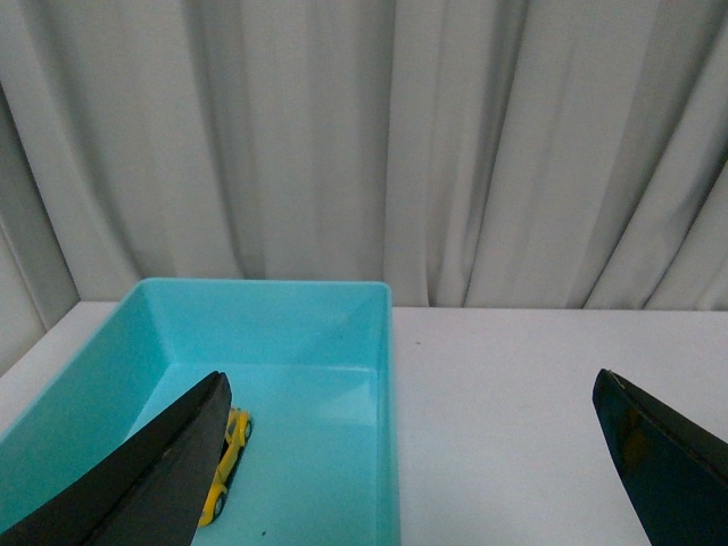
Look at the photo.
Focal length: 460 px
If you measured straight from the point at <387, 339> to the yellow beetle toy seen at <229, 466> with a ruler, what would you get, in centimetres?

16cm

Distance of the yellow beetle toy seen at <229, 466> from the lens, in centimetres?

35cm

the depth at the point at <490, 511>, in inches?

13in

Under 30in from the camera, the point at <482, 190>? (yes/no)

Yes

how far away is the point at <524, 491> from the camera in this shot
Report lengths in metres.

0.36m

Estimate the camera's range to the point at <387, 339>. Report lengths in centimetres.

36cm

